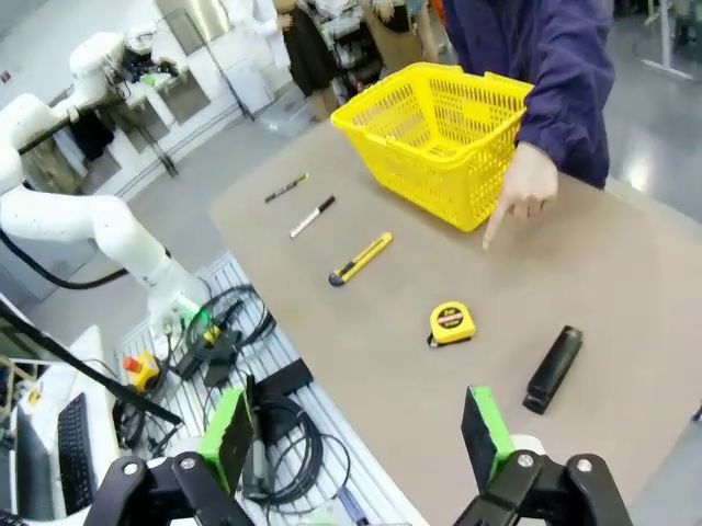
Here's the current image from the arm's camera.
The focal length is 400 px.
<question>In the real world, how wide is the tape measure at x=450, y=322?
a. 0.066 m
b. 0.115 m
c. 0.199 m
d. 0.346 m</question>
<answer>a.</answer>
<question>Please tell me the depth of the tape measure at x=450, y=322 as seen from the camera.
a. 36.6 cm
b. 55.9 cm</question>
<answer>b.</answer>
